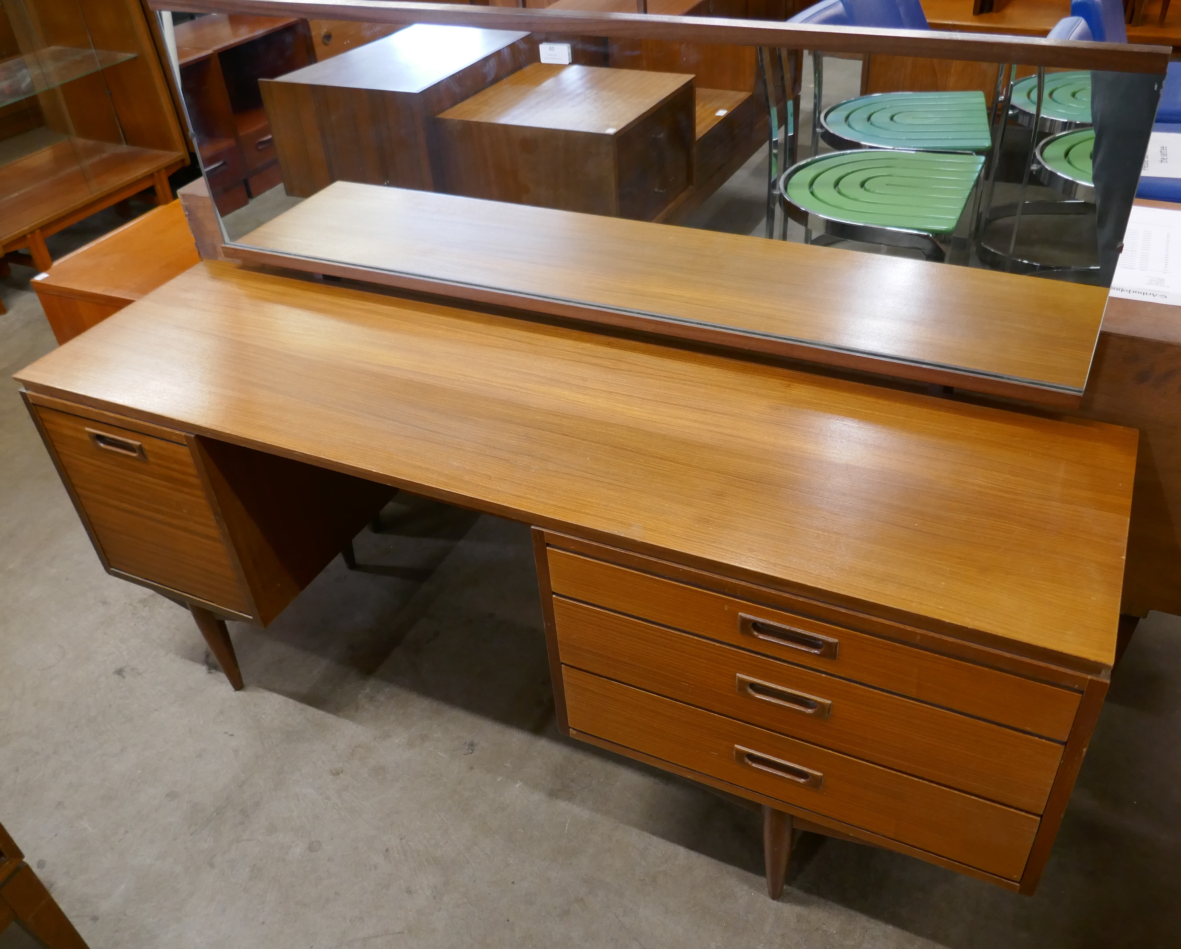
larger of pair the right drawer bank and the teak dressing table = the teak dressing table
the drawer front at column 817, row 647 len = 0.60 m
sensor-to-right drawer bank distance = 1.68 m
